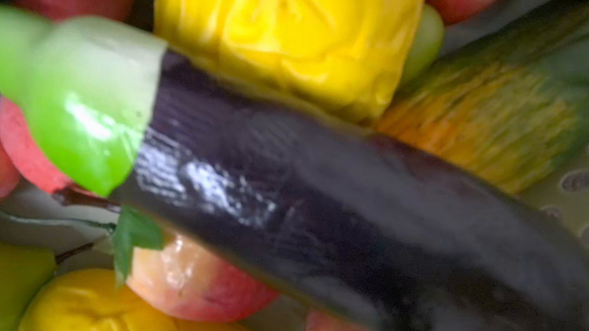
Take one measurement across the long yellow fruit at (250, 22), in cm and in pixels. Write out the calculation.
Actual span ≈ 6.0 cm
Endpoints: (155, 22), (418, 22)
Apparent span = 418 - 155 = 263 px
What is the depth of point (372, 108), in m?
0.08
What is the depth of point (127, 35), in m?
0.06
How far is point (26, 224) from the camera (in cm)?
12.8
